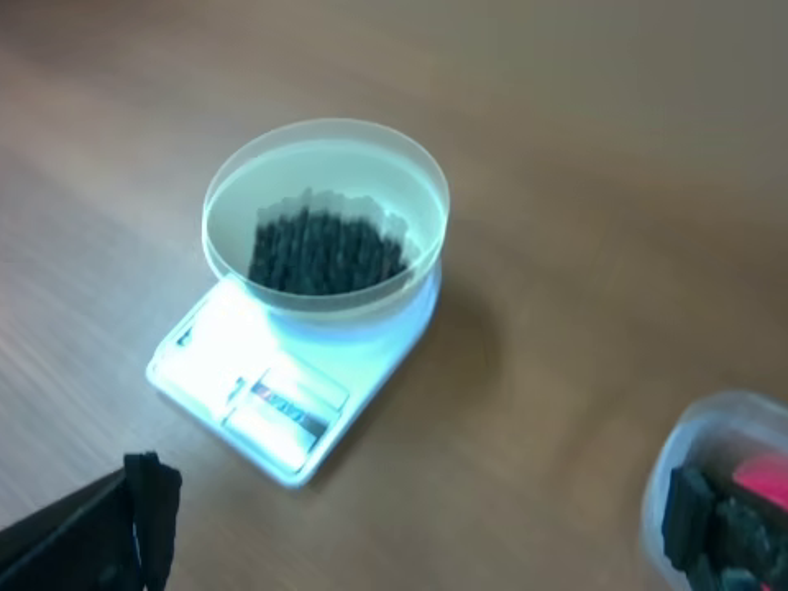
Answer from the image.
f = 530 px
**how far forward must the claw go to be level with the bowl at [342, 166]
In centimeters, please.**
36.4 cm

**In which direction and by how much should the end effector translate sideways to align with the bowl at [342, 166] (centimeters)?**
left by 6.8 cm

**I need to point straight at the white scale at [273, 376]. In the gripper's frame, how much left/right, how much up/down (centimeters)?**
left by 10.9 cm, then down by 14.0 cm

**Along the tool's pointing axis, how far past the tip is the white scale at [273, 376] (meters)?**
0.249 m

